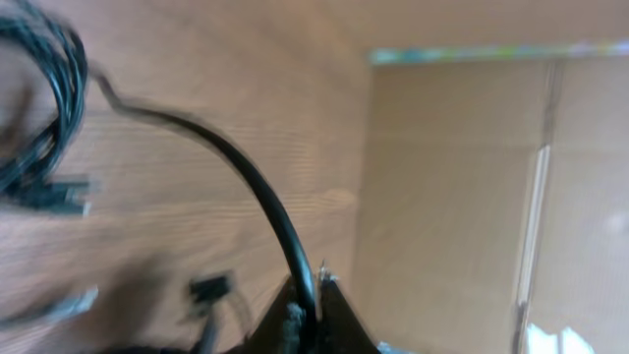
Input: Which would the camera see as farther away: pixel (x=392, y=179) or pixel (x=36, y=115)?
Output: Pixel (x=392, y=179)
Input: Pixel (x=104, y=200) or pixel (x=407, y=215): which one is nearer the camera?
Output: Pixel (x=104, y=200)
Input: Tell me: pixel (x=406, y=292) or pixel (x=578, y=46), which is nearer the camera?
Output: Pixel (x=578, y=46)
